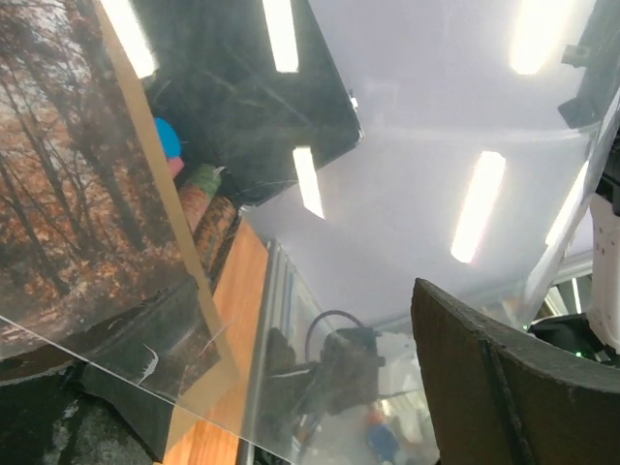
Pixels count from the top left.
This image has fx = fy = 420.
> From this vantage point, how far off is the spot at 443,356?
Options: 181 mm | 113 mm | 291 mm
113 mm
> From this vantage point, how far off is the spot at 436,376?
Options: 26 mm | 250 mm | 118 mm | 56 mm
118 mm
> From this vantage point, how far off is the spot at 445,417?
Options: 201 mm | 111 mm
111 mm
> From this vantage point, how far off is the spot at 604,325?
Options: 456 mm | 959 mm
456 mm
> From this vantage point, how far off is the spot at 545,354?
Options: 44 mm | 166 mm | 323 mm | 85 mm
85 mm
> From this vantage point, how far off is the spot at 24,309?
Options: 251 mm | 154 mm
251 mm
